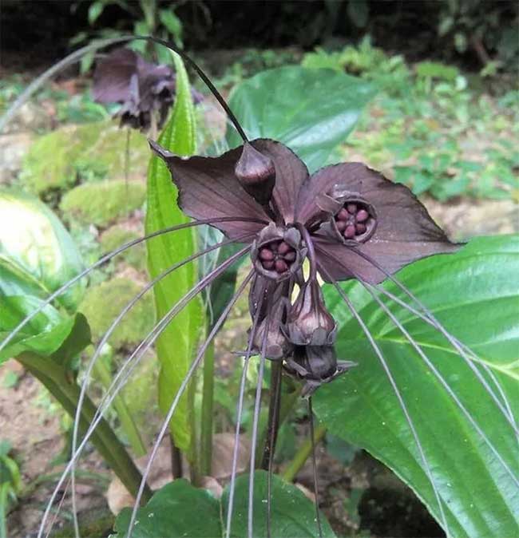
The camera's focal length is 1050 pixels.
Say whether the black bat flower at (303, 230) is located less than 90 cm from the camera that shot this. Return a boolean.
true

